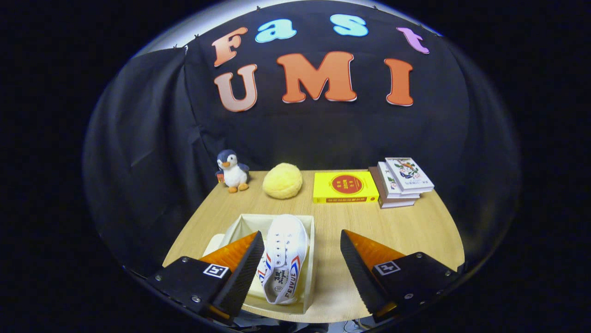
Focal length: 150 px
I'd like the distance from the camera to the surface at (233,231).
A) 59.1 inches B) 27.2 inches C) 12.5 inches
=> C
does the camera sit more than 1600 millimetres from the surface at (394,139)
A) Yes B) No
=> B
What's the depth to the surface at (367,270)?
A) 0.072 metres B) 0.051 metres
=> A
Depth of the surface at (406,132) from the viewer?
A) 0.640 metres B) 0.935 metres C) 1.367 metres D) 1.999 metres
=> A
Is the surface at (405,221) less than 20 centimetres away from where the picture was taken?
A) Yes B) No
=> B
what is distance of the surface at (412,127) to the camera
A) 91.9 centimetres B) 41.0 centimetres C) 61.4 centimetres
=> C
